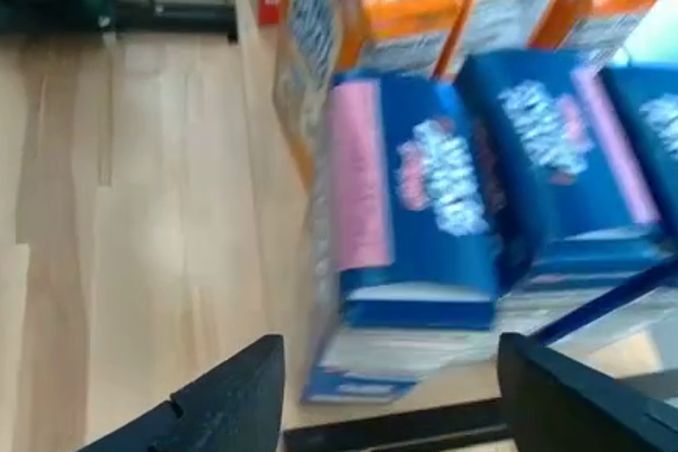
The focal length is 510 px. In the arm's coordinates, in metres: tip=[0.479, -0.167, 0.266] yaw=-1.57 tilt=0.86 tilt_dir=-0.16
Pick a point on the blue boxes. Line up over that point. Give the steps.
Blue boxes: at (527, 172)
Spot straight below the gripper: (334, 428)
Offset right in the picture ≈ 0.037 m
Offset up in the picture ≈ 0.051 m
Picture right, in the arm's axes = (cos(yaw), sin(yaw)) = (cos(-1.57), sin(-1.57)) = (0.001, -1.000)
Picture up, in the arm's axes = (-sin(yaw), cos(yaw)) = (1.000, 0.001)
Move = offset right · picture right + offset up · picture up = 0.037 · (0.001, -1.000) + 0.051 · (1.000, 0.001) = (0.051, -0.037) m
Goal = tip + move = (0.479, -0.167) + (0.051, -0.037) = (0.530, -0.204) m
Length of the move = √(0.051² + (-0.037)²) = 0.063 m
Lined up before moving (within 0.02 m)? 0.063 ≥ 0.02, so no
